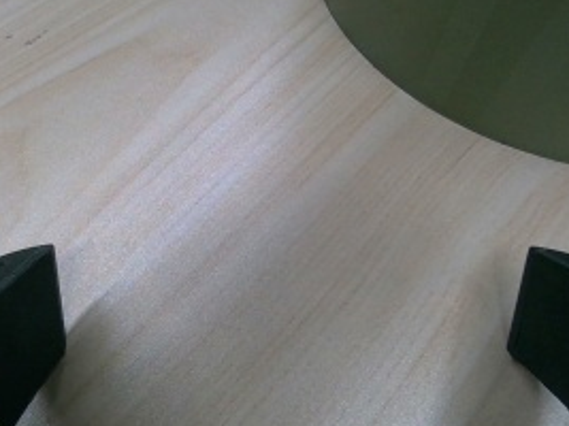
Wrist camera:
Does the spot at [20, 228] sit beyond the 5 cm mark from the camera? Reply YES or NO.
YES.
